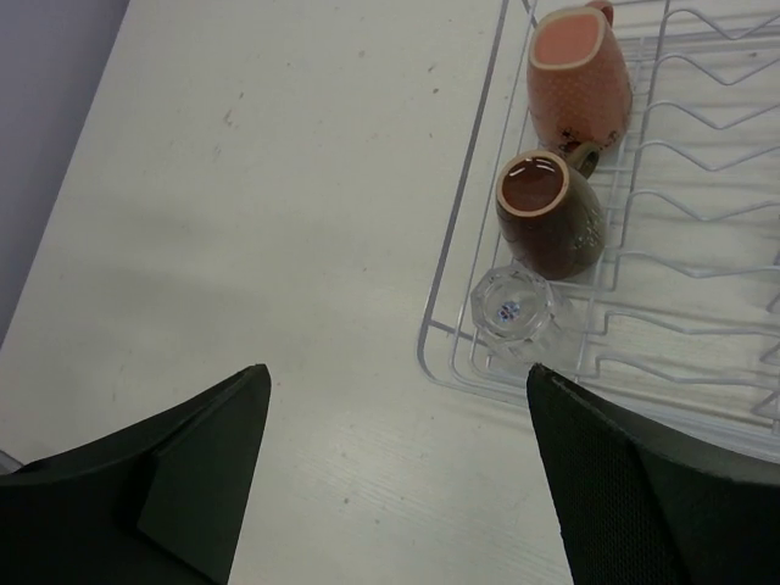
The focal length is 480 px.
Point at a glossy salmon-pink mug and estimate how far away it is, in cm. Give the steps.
Pixel: (578, 73)
Edge pixels: (529, 91), (626, 69)
Span in pixels = √((626 - 529)² + (91 - 69)²) = 99 px
Physical span ≈ 6.0 cm
Depth = focal length × physical span / span in pixels = 480 × 6.0 / 99 = 29.1 cm
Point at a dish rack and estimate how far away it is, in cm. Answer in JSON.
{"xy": [678, 304], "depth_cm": 32.3}
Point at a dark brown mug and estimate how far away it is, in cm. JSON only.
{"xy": [549, 207], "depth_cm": 26.2}
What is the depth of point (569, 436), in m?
0.11
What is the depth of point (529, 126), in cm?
39.9
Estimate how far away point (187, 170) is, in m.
0.57
